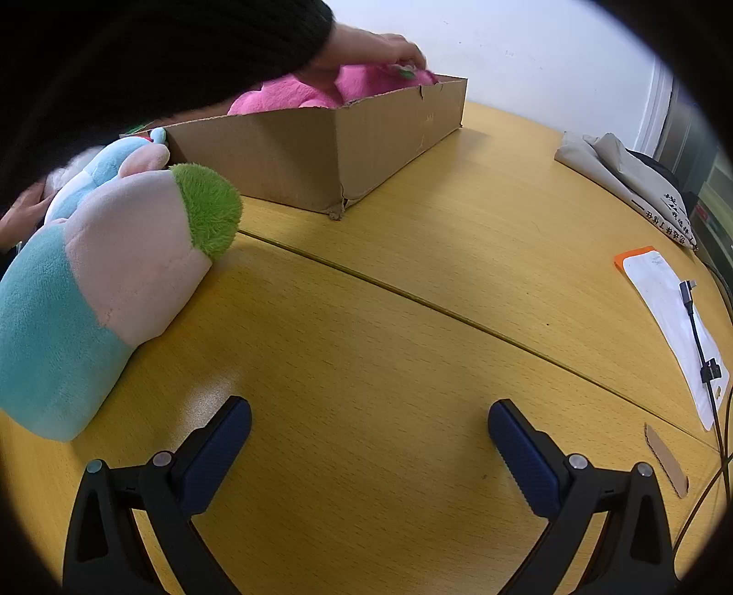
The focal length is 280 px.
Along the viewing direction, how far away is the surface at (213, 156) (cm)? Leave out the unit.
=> 19.2
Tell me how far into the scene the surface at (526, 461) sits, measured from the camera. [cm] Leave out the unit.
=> 7.2
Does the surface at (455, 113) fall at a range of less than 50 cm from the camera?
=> yes
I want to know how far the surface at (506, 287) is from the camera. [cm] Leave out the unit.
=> 15.7
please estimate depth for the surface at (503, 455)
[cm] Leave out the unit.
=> 9.0
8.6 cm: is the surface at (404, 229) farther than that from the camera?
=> yes
